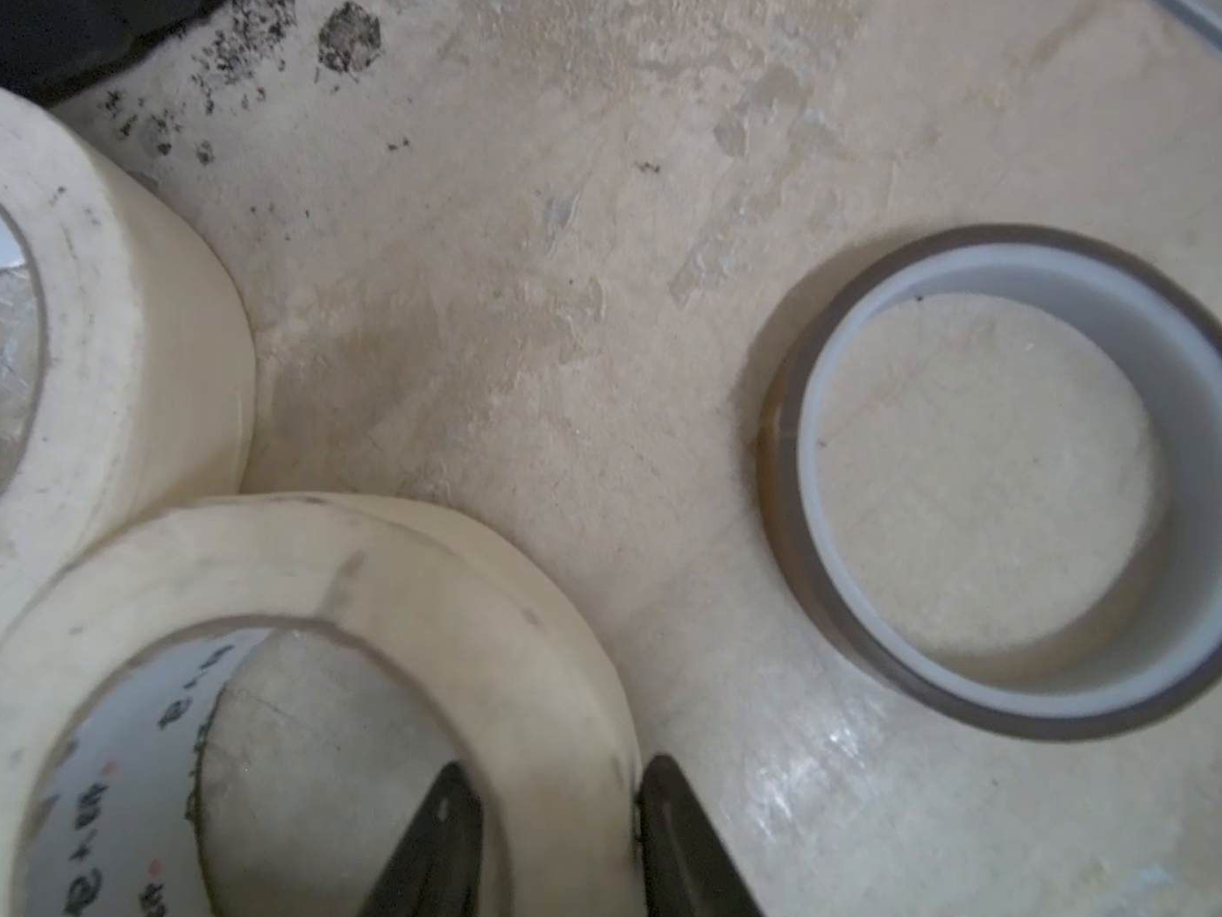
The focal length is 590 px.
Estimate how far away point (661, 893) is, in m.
0.076
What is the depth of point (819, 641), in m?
0.124
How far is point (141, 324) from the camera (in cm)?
10.7
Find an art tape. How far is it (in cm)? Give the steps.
Location: (1081, 280)
Endpoints: (884, 678), (1178, 286)
Apparent size = √((1178 − 884)² + (678 − 286)²) = 490 px
Physical size ≈ 9.1 cm
Depth = focal length × physical size ÷ apparent size = 590 × 9.1 ÷ 490 = 11.0 cm
